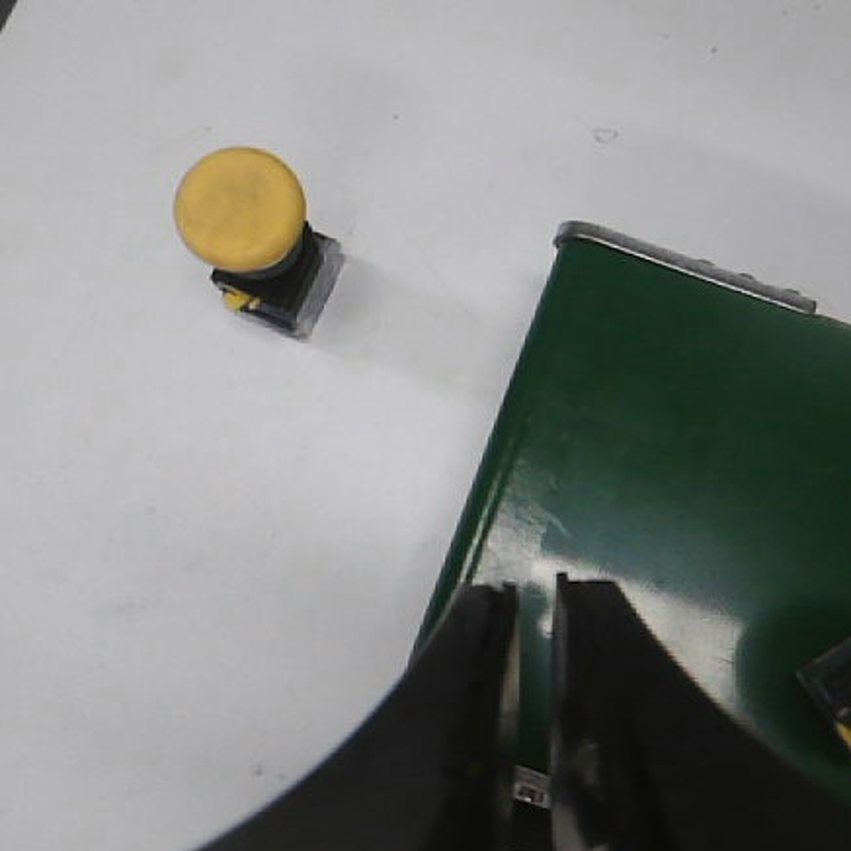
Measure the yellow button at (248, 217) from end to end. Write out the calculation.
Actual size ≈ 3.8 cm
Edges: (196, 164), (285, 254)
Size in pixels = √((285 - 196)² + (254 - 164)²) = 127 px
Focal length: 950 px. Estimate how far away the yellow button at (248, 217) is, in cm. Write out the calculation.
Distance from the camera = focal length × actual size / size in pixels = 950 × 3.8 / 127 = 28.4 cm
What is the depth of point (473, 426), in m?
0.35
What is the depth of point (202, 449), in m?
0.35
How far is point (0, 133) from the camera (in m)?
0.37
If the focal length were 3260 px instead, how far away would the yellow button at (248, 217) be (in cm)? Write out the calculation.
Distance from the camera = focal length × actual size / size in pixels = 3260 × 3.8 / 127 = 97.5 cm
